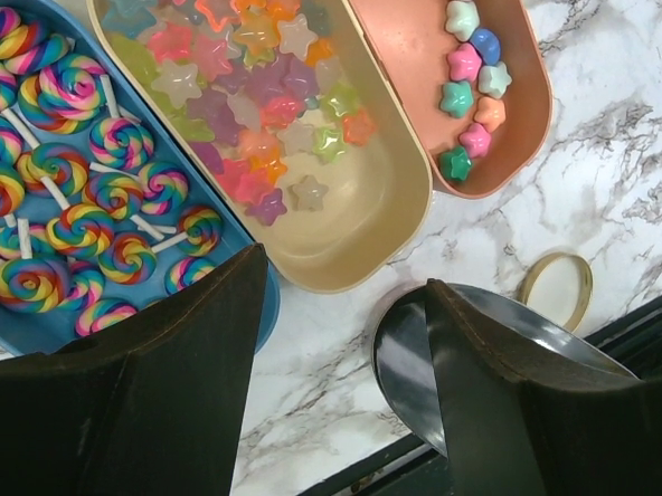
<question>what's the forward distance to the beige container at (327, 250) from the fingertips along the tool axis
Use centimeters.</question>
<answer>8.1 cm</answer>
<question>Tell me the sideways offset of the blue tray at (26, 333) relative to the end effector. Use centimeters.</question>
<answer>14.0 cm to the left</answer>
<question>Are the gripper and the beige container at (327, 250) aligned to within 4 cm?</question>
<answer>no</answer>
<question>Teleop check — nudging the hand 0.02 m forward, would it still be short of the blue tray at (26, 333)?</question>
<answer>no</answer>
